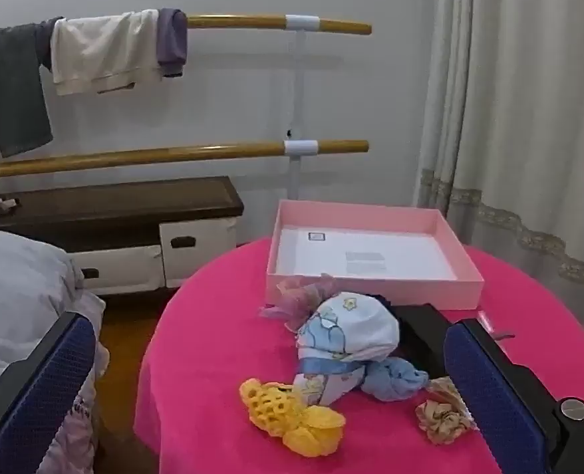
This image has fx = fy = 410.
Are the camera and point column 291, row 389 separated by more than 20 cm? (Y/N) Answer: Y
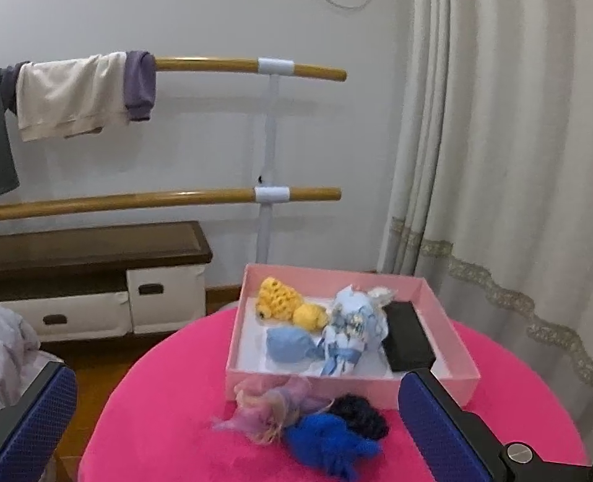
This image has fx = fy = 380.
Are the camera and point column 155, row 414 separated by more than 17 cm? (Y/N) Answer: Y
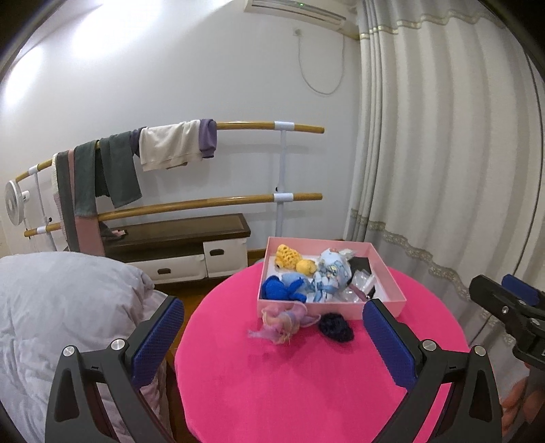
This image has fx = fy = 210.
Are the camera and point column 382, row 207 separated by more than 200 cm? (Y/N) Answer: N
